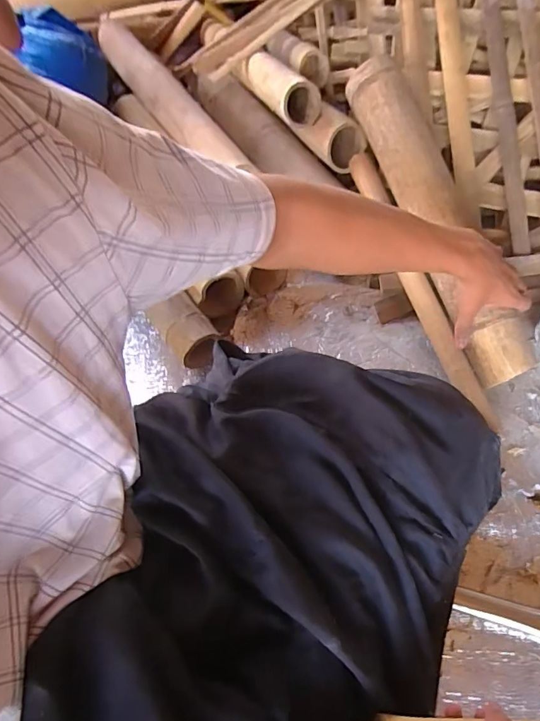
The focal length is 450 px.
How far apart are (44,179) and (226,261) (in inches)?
6.06

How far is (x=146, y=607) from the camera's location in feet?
1.121

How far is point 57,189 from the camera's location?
24.4 centimetres

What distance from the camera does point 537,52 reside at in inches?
32.96

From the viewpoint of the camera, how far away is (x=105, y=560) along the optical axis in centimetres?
35.9

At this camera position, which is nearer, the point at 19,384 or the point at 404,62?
the point at 19,384

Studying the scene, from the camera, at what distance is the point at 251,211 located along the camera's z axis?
378mm

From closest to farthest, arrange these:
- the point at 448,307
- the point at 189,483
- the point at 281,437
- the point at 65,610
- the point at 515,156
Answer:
the point at 65,610 < the point at 189,483 < the point at 281,437 < the point at 448,307 < the point at 515,156

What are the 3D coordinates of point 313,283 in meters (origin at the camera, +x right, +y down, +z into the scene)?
(0.087, -0.119, 0.814)

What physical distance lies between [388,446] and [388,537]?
0.098 m

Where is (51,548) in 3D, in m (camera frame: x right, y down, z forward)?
(-0.162, 0.149, 0.355)

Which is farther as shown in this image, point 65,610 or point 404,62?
point 404,62

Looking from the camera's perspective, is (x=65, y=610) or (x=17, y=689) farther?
(x=65, y=610)

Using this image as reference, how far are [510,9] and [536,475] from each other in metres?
0.790

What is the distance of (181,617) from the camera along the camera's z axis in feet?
1.109

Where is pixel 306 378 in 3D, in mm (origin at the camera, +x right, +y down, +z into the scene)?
(48, 27, 522)

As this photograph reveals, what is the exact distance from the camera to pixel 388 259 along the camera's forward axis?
1.620 feet

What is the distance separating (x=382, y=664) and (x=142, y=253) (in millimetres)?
393

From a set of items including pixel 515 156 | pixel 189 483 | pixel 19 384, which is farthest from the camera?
pixel 515 156

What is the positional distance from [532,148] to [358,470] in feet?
2.266

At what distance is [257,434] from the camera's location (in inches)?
18.43

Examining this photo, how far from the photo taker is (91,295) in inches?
11.36

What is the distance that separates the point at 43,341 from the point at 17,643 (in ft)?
0.671
